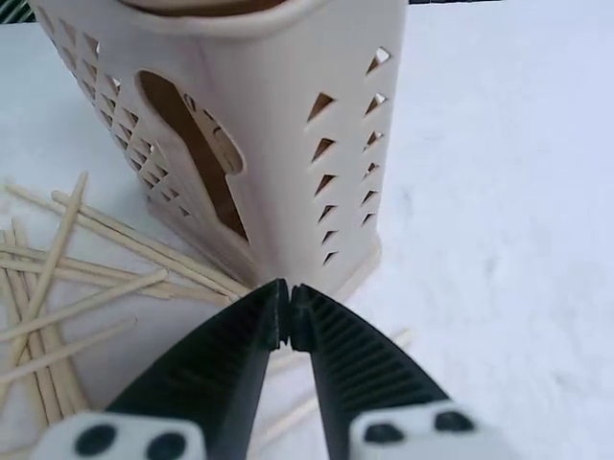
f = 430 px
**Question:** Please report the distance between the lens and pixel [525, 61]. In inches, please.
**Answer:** 13.2 in

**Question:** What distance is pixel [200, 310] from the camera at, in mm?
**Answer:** 232 mm

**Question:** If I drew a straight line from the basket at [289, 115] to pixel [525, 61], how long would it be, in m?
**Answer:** 0.298 m

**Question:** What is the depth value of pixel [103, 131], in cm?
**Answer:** 32.3 cm

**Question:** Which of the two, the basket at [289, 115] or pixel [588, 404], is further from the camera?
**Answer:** pixel [588, 404]

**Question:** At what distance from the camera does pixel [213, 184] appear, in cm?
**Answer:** 17.1 cm

